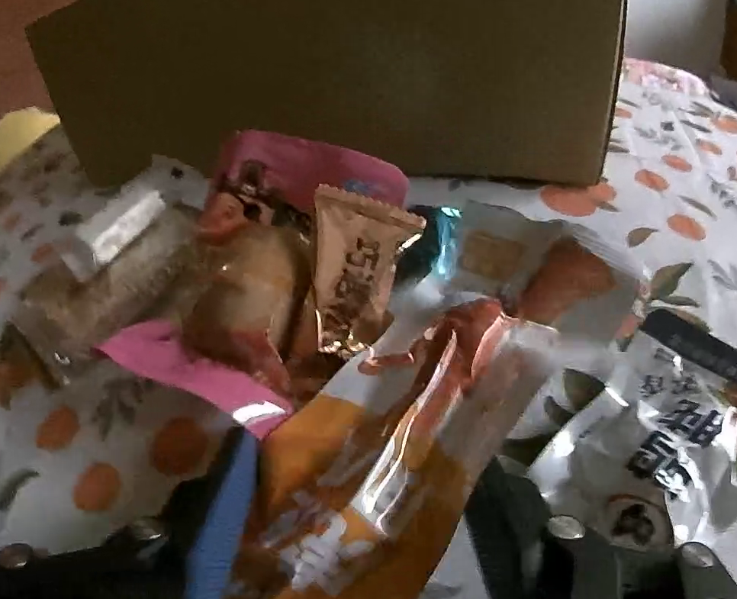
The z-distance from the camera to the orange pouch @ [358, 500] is 9.4 centimeters.
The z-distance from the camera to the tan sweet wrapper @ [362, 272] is 14.3 centimeters.
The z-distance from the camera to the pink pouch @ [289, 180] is 17.0 centimeters.
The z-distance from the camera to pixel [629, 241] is 18.3 centimeters.
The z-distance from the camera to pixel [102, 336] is 15.4 centimeters.
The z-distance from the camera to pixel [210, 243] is 16.9 centimeters.
